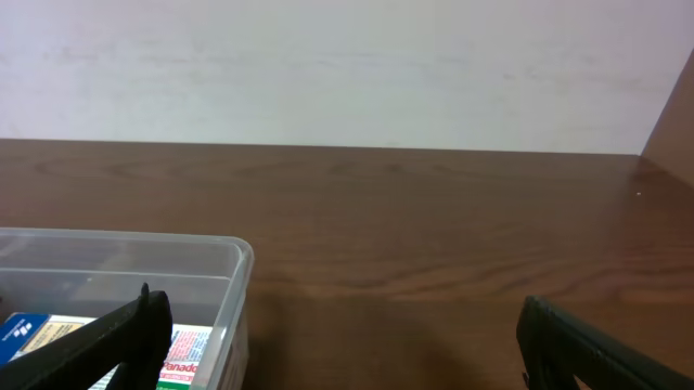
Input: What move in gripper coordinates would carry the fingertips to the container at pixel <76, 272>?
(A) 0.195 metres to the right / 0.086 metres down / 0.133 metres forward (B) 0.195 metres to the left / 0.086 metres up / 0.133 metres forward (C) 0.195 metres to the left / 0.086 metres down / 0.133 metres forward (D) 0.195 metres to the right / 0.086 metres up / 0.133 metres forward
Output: C
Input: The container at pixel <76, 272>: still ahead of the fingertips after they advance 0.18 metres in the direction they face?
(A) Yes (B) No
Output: B
